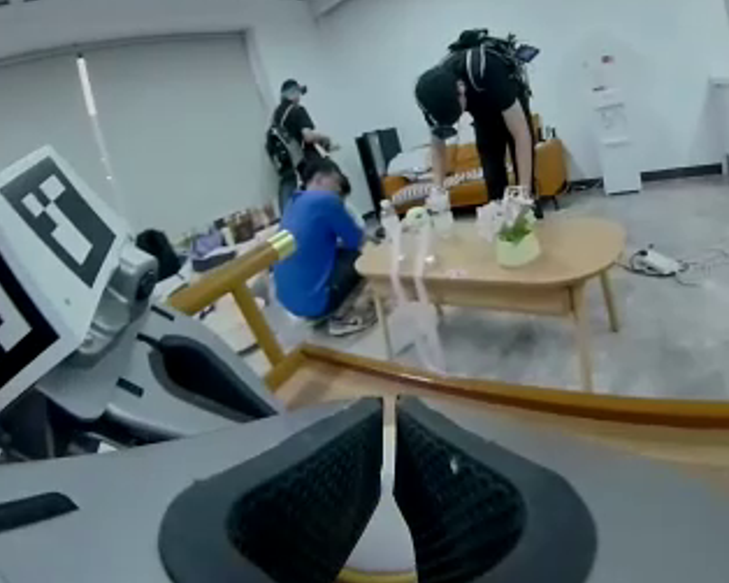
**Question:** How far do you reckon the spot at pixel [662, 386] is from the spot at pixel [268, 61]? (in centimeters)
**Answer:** 408.8 cm

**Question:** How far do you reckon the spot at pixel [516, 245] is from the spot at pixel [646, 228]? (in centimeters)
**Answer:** 150.6 cm

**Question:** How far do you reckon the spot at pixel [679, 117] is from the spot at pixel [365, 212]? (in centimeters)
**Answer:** 328.3 cm

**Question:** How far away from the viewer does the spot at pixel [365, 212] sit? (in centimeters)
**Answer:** 407.2 cm

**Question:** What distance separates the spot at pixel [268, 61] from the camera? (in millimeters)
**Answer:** 3194 mm

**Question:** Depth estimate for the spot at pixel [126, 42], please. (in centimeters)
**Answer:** 239.7 cm

